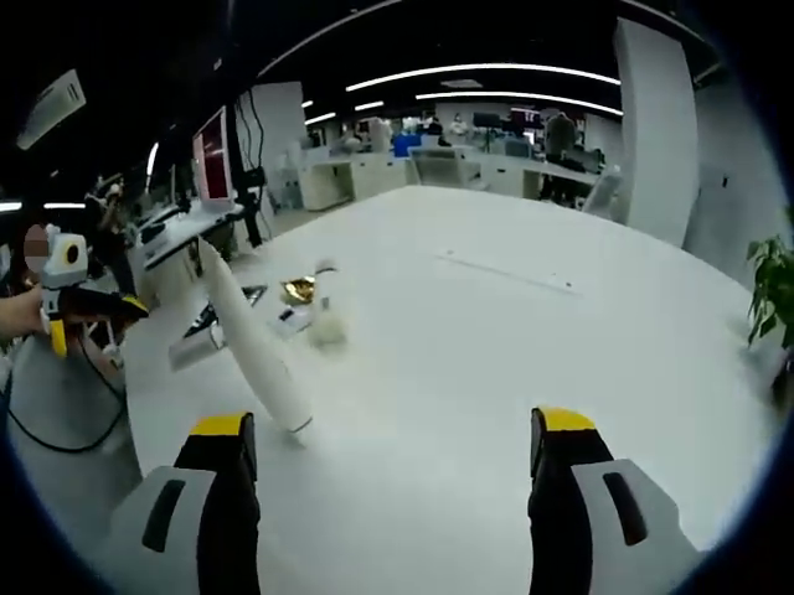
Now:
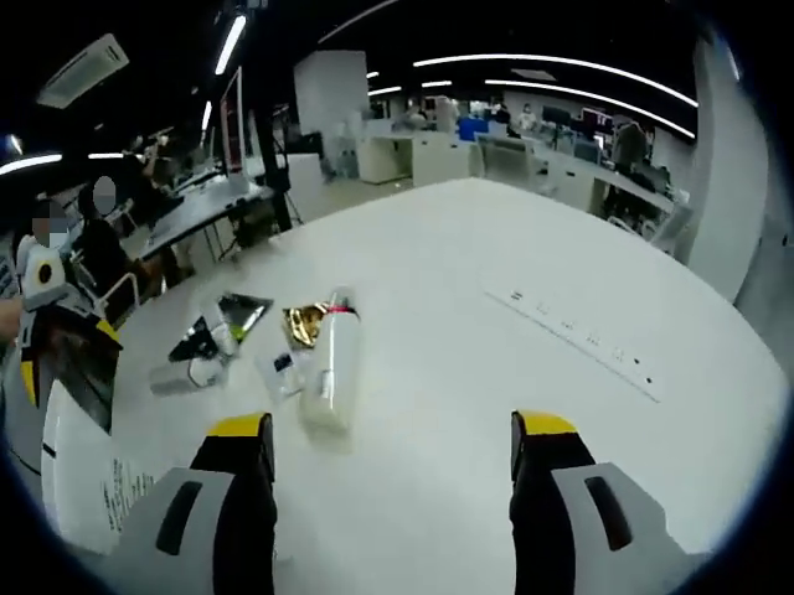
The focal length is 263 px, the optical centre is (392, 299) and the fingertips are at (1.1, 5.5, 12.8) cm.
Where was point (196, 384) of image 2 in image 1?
[216, 346]
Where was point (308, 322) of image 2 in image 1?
[301, 289]
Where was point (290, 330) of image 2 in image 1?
[288, 296]
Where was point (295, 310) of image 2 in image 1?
[289, 283]
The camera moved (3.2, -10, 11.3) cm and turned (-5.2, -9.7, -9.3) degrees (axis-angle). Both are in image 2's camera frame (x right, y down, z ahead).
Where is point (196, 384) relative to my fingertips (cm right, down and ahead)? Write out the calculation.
Same point in image 1: (216, 346)
Lens distortion: too large to triangulate
Estimated depth ≈ 23.6 cm
Right of the camera ≈ -23.2 cm
Down from the camera ≈ 10.2 cm
Offset = (right, down, depth) - fingertips = (-23.2, 10.2, 23.6) - (1.1, 5.5, 12.8) = (-24.3, 4.7, 10.8) cm
If I closed now, would that point be between the fingertips? no
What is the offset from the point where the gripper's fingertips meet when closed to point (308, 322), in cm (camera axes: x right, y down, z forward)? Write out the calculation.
Same point in image 1: (301, 289)
Lens distortion: small
Corrected for the turn = (301, 289) rotated by (5.2, 9.7, 9.3) degrees = (352, 255)
Parallax in y = 255 - 322 = -67 px
Pixels from centre = 255 - 299 = -44 px
Depth = (focal length * move down - pixels from centre * move ahead) / parallax = (263 * (-10) - (-44) * 11.3) / (-67) = (-2630 - (-497.2)) / (-67) = -2132.8 / (-67) = 31.8 cm
Right of the camera ≈ -10.5 cm
Down from the camera ≈ 3.0 cm
Offset = (right, down, depth) - fingertips = (-10.5, 3.0, 31.8) - (1.1, 5.5, 12.8) = (-11.6, -2.5, 19.0) cm
If I closed now, would that point be between the fingertips? no
